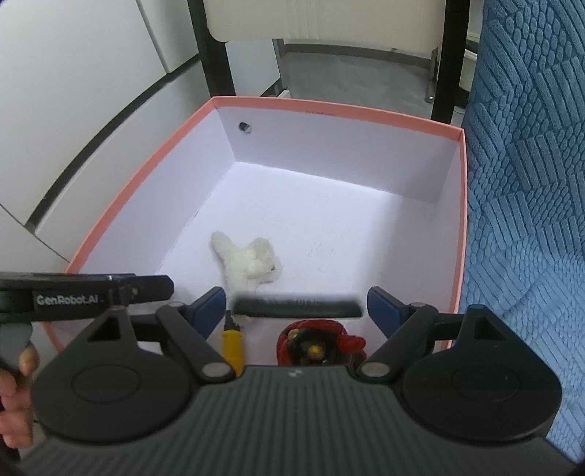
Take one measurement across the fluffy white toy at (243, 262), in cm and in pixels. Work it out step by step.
Real span ≈ 5.4 cm
Opposite edges: (224, 268), (274, 253)
Span in the image = √((274 − 224)² + (268 − 253)²) = 52 px
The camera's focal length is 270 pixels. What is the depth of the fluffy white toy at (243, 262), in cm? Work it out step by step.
Distance from the camera = focal length × real span ÷ span in the image = 270 × 5.4 ÷ 52 = 28.0 cm
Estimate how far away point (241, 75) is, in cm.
58.9
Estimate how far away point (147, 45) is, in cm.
34.0
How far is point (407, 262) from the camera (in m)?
0.279
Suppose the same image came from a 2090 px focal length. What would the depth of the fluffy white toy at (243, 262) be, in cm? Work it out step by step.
Distance from the camera = focal length × real span ÷ span in the image = 2090 × 5.4 ÷ 52 = 217.0 cm
